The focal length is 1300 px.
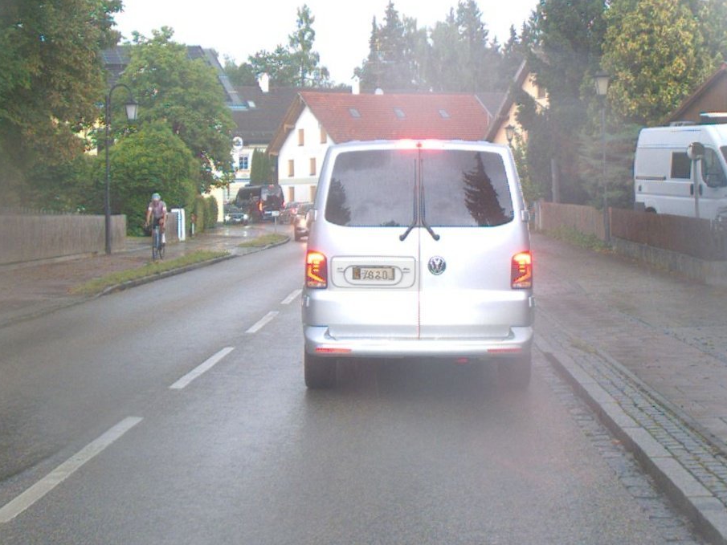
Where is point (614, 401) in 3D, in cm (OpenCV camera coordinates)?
(181, 89, 938)

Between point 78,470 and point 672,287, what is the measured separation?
1496 centimetres

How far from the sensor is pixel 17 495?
6.92 m

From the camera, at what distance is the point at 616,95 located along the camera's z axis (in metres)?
33.9

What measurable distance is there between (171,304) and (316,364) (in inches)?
409

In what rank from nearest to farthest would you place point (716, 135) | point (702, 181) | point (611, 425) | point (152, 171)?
1. point (611, 425)
2. point (702, 181)
3. point (716, 135)
4. point (152, 171)

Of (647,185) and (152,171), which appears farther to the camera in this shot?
(152,171)

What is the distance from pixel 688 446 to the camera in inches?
299

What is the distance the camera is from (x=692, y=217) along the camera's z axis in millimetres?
22128

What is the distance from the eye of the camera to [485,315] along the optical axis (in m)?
9.83

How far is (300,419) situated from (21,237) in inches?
811

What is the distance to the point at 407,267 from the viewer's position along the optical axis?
32.3 ft

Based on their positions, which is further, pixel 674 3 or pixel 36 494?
pixel 674 3

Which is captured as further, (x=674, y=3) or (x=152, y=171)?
(x=152, y=171)

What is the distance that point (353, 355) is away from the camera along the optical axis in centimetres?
984

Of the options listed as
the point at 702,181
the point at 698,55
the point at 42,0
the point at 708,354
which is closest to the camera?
the point at 708,354

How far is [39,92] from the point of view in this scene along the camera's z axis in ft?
91.2

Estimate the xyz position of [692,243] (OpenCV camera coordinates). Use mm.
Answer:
(5716, -477, 22414)

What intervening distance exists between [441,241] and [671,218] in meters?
15.5

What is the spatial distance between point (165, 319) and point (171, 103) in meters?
42.7

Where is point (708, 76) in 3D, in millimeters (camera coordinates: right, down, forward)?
(9063, -4895, 33622)

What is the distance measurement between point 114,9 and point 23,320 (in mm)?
16212

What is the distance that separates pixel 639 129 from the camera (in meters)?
32.3
